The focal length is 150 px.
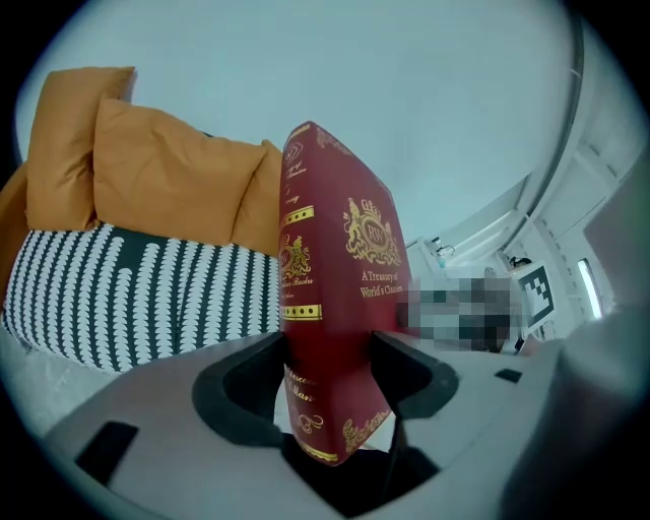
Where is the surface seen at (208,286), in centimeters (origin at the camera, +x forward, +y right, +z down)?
(41.0, -37.1, 8.8)

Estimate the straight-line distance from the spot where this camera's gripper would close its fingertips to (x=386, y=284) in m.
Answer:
0.052

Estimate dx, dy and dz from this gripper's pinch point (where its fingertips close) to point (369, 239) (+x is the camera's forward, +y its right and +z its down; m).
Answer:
(0.005, 0.025, -0.069)

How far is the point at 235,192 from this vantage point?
0.376 m

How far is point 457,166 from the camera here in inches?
25.60

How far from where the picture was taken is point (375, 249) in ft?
0.387

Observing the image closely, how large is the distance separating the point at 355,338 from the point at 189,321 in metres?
0.490

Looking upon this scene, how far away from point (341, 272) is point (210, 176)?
0.418 metres

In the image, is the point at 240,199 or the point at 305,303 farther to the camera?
the point at 240,199

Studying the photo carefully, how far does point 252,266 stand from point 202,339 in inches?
11.88

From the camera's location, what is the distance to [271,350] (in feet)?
0.219

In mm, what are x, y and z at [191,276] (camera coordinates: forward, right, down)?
(387, -423, 55)

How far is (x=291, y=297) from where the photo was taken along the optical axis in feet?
0.261

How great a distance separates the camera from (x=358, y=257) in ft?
0.337

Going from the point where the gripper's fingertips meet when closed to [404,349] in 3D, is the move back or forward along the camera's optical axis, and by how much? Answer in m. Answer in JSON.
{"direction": "back", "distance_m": 0.050}

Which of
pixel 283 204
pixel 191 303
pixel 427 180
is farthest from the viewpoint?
pixel 427 180

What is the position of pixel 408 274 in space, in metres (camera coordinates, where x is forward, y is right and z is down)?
(0.153, 0.088, 0.017)

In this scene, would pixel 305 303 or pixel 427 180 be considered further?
pixel 427 180

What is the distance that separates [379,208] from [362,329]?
107mm

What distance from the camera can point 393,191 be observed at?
0.772 meters

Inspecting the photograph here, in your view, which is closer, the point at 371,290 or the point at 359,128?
the point at 371,290

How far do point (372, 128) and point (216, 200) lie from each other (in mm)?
589

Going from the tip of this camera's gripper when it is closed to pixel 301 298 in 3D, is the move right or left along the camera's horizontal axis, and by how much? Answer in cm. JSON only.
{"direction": "left", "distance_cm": 2.1}

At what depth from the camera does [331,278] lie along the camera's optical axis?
0.084m

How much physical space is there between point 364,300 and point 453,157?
1014 millimetres

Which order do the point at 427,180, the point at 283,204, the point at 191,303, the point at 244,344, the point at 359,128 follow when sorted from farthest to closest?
the point at 427,180 > the point at 359,128 > the point at 191,303 > the point at 283,204 > the point at 244,344

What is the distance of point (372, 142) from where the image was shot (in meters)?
0.516
